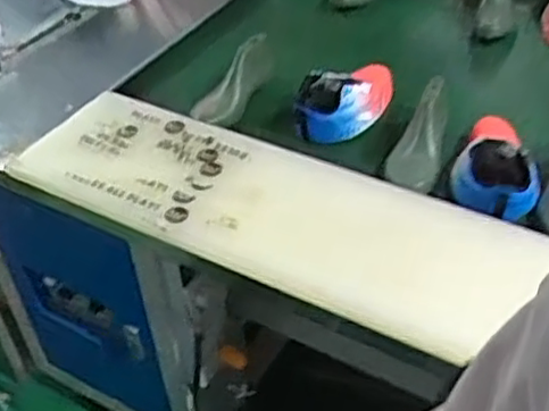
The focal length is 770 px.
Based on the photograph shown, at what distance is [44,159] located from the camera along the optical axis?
1256mm

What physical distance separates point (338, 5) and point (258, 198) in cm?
64.2

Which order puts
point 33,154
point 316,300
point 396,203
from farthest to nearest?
point 33,154, point 396,203, point 316,300

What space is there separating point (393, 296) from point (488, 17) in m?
0.736

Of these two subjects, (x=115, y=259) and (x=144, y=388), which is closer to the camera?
(x=115, y=259)

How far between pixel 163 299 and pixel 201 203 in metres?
0.211

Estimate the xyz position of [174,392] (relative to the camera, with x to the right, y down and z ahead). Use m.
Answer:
(-0.192, 0.358, 1.478)

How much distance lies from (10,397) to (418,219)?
122.6cm

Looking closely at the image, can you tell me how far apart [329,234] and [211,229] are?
165 millimetres

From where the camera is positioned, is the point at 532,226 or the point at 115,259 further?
the point at 115,259

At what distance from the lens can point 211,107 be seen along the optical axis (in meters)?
1.340

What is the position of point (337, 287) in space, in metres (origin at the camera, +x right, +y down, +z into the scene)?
(0.083, 0.109, 1.021)

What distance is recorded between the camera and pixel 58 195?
47.86 inches

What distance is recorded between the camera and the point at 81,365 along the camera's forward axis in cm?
164.9

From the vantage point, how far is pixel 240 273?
1050mm

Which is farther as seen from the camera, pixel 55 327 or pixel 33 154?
pixel 55 327

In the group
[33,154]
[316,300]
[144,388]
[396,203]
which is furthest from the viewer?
[144,388]

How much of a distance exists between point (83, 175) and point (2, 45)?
1.645 feet

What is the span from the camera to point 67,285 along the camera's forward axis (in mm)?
1469

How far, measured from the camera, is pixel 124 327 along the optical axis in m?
1.423

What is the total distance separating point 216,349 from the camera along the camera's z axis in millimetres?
1335

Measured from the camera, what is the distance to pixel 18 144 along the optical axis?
143.3 cm

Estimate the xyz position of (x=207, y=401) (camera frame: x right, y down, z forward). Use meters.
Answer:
(-0.126, 0.370, 1.453)
